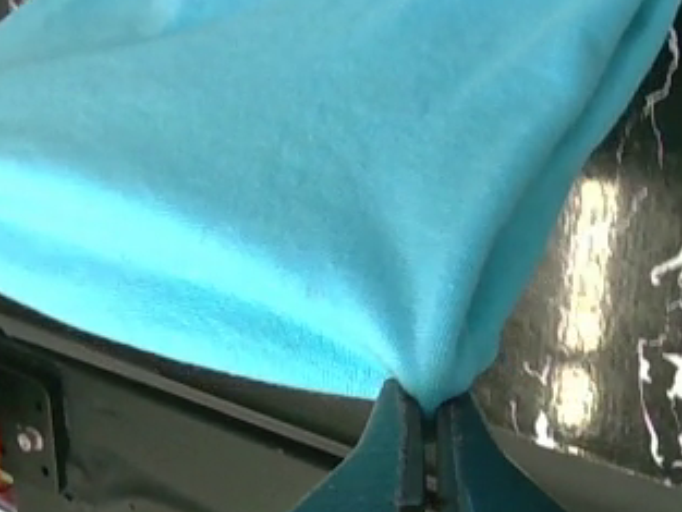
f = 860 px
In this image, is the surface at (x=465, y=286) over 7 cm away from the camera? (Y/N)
Y.

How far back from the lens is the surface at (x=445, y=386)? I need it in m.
I'd estimate 0.135 m.

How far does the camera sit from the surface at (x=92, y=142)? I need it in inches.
Its depth is about 8.3 in.

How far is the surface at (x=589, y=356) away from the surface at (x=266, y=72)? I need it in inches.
approx 5.8 in

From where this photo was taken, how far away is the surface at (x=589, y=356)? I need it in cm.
The depth is 28.3 cm.

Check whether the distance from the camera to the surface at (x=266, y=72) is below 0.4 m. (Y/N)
Y.

